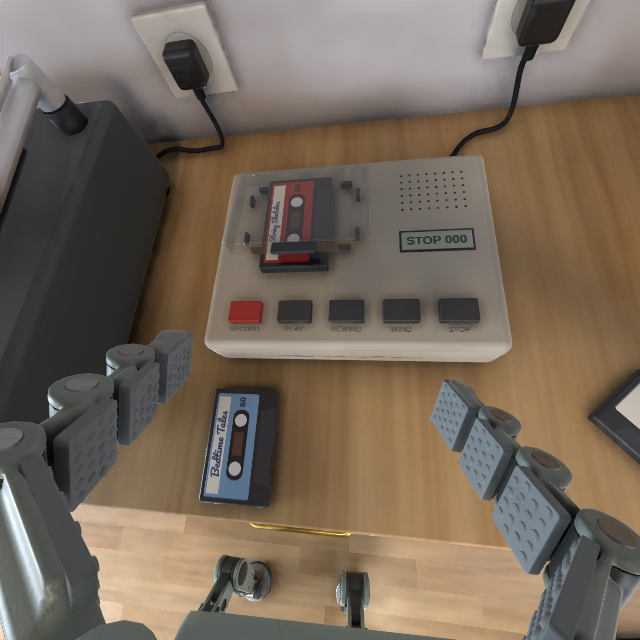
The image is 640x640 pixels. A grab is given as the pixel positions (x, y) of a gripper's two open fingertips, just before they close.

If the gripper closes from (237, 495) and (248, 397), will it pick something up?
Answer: No

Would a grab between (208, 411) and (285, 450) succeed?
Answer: Yes

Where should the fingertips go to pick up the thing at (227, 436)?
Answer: [[201, 441], [287, 447]]

